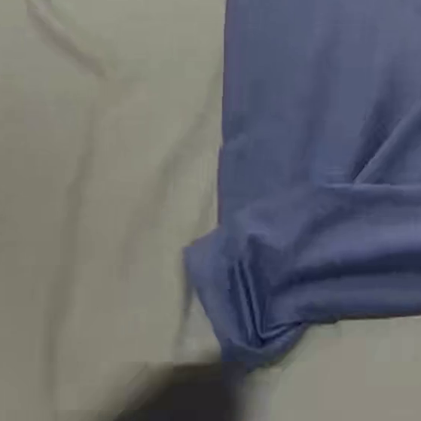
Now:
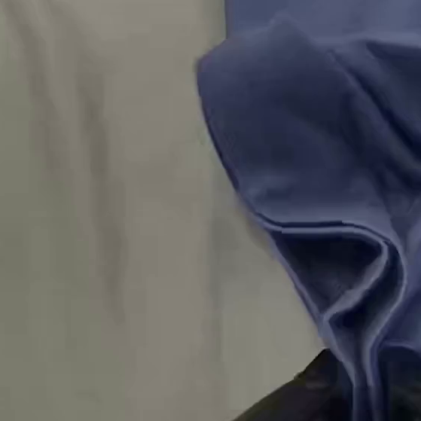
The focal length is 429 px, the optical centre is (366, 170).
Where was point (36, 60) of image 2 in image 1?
[88, 89]
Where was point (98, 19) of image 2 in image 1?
[126, 66]
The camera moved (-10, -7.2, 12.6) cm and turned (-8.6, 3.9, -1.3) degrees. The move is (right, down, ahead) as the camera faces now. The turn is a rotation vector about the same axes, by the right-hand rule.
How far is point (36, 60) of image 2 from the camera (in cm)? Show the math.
Same point in image 1: (88, 89)
Lens distortion: too large to triangulate
Depth by eye ~ 18.8 cm
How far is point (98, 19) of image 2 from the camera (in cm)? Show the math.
Same point in image 1: (126, 66)
Lens distortion: too large to triangulate
Depth by eye ~ 20.1 cm
